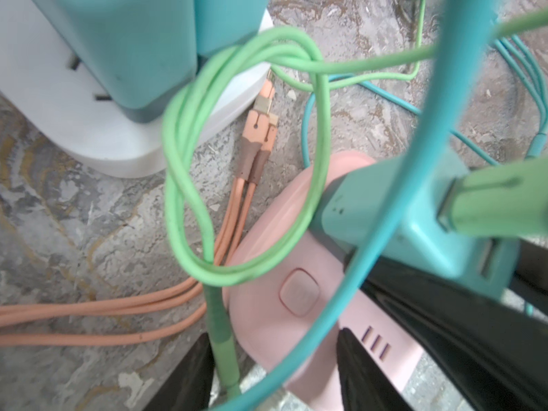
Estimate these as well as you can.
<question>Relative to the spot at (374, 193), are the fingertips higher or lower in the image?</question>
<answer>lower</answer>
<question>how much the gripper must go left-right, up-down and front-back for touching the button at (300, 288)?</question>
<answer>1cm to the right, 2cm up, 1cm forward</answer>
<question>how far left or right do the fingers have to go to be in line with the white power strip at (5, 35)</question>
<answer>8cm to the left</answer>
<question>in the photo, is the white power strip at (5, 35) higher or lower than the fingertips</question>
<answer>higher</answer>
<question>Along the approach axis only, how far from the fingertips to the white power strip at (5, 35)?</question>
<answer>2cm</answer>
